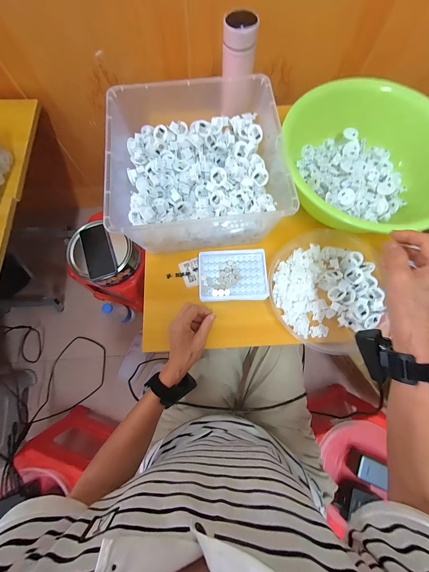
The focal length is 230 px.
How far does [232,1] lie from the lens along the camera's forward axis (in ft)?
1.562

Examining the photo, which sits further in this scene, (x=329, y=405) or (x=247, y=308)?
(x=329, y=405)

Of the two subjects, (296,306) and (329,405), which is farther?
(329,405)

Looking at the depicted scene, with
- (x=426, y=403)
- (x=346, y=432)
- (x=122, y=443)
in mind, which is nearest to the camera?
(x=426, y=403)

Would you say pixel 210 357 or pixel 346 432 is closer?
pixel 210 357

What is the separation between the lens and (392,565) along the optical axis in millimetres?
192

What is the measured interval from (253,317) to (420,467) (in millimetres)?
289

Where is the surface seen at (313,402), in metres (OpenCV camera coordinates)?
(0.375, 0.441, 0.874)

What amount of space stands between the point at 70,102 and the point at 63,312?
0.760 metres

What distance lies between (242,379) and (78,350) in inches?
27.96

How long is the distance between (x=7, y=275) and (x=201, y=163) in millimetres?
831

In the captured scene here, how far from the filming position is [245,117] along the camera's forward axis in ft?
1.558

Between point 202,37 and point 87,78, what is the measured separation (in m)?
0.510

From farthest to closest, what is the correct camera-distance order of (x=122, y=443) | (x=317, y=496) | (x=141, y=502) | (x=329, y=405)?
(x=329, y=405) → (x=317, y=496) → (x=122, y=443) → (x=141, y=502)

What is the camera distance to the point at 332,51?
0.566 metres

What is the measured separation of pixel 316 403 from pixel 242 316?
649 millimetres

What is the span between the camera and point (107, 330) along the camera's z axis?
0.925 meters

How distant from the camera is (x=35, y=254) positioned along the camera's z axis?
35.52 inches

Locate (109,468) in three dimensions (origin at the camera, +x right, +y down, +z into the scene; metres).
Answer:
(-0.151, 0.263, 0.332)

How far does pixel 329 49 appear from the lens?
22.16 inches

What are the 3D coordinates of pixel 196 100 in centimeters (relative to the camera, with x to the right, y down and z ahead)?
(-4.3, -43.2, 53.7)

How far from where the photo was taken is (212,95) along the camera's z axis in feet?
1.736

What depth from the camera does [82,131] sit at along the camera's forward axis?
840 millimetres
